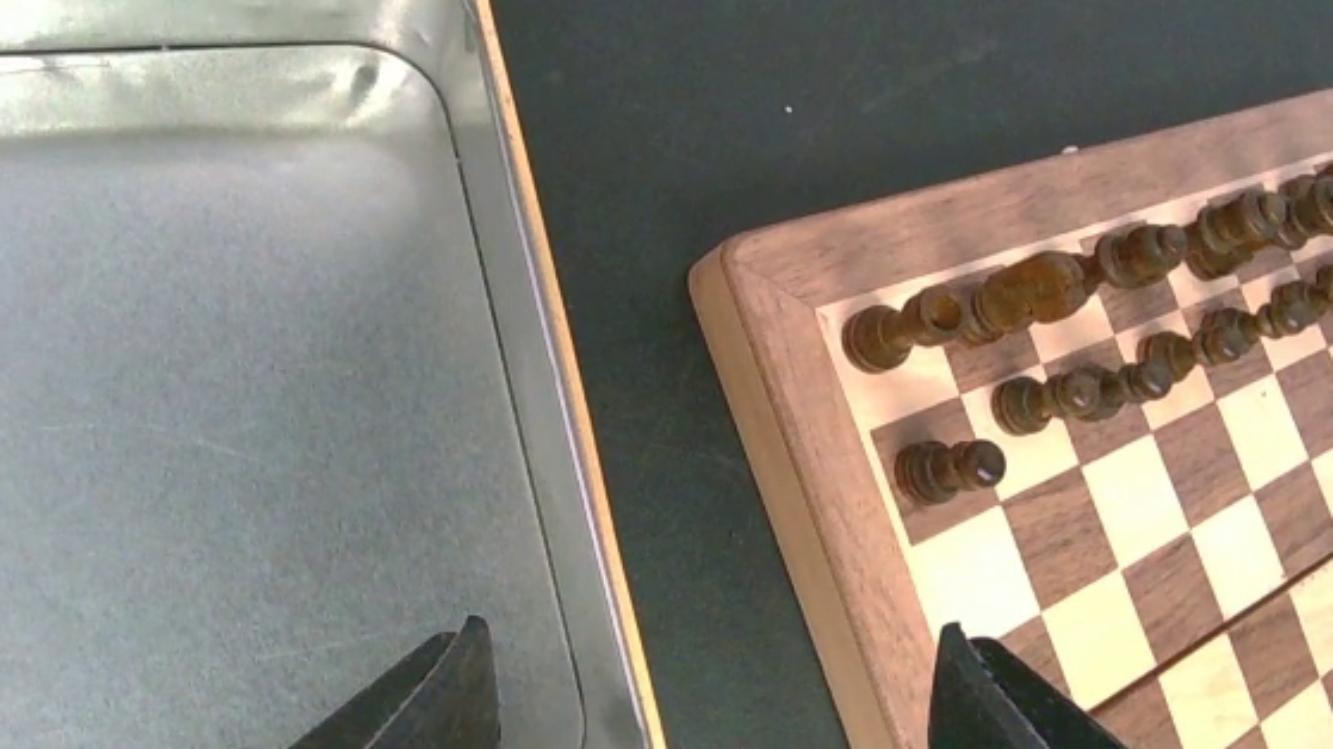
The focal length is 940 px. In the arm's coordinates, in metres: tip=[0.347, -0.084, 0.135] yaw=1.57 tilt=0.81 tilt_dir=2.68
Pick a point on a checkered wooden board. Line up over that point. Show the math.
Checkered wooden board: at (1331, 695)
Where the gripper would land: (479, 639)
Gap right in the image ≈ 0.249 m
Gap up in the image ≈ -0.018 m
Image right, in the arm's axes = (cos(yaw), sin(yaw)) = (cos(1.57), sin(1.57)) = (0.001, 1.000)
Image up, in the arm's axes = (-sin(yaw), cos(yaw)) = (-1.000, 0.001)
Move = gap right × image right + gap up × image up = 0.249 × (0.001, 1.000) + (-0.018) × (-1.000, 0.001) = (0.018, 0.249) m
Target = tip + move = (0.347, -0.084) + (0.018, 0.249) = (0.365, 0.165) m
Distance to move = √(0.018² + 0.249²) = 0.250 m
Lined up already (within 0.02 m)? 0.250 ≥ 0.02, so no
